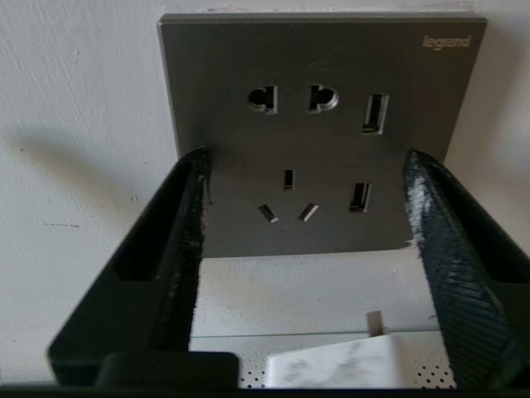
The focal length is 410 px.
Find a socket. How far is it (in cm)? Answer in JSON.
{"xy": [290, 83], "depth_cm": 10.4}
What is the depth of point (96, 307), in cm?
6.8
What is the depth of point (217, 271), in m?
0.169
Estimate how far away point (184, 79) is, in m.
0.107
